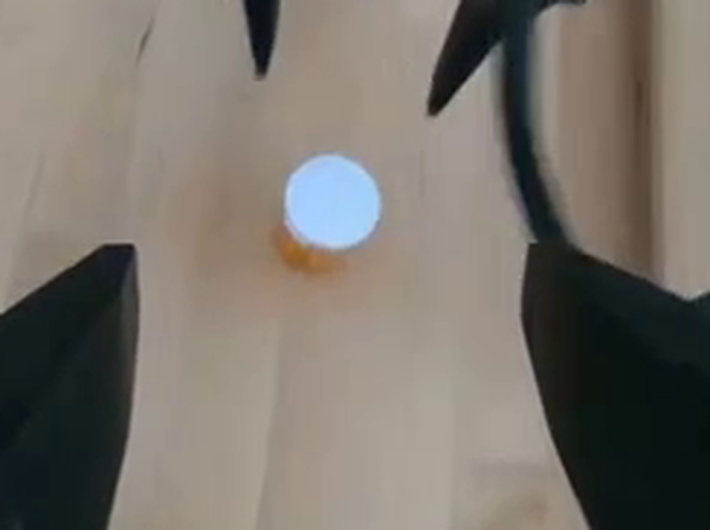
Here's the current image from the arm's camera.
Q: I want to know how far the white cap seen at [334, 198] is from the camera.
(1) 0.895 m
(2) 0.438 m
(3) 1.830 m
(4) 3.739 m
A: (2)
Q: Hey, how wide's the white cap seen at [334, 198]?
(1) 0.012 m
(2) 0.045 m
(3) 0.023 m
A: (2)
